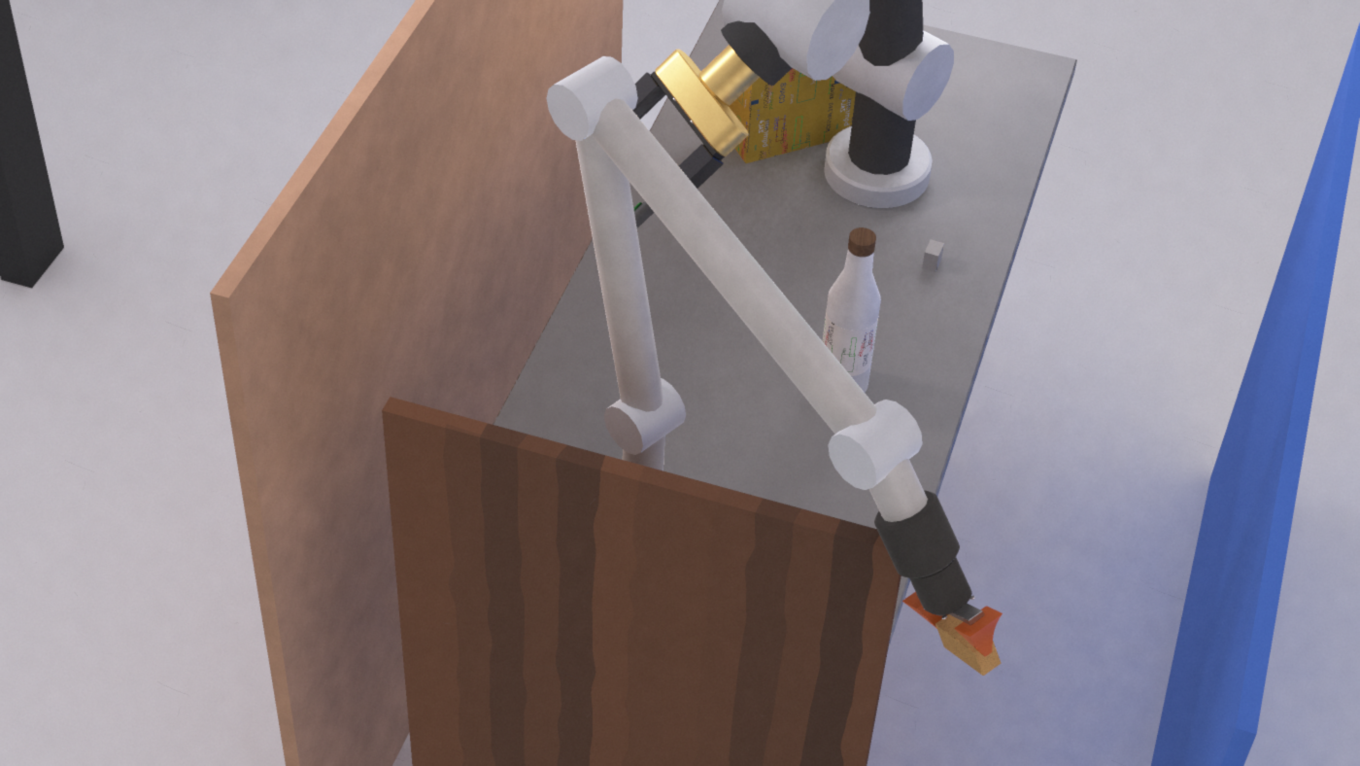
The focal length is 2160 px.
Q: Checking: how far is the box @ <965, 646> from my camera right now? Use a full sentence.
A: The picture puts the box @ <965, 646> at a depth of 2.0m.
Q: Estimate the camera's range to the bottle @ <854, 309>. Use a full sentence.
A: Along the camera's viewing axis, the bottle @ <854, 309> is 2.4m out.
Q: What depth would a depth sensor at the camera report for the block @ <933, 256>? Use a full sentence.
A: The block @ <933, 256> sits 2.7m from the camera.
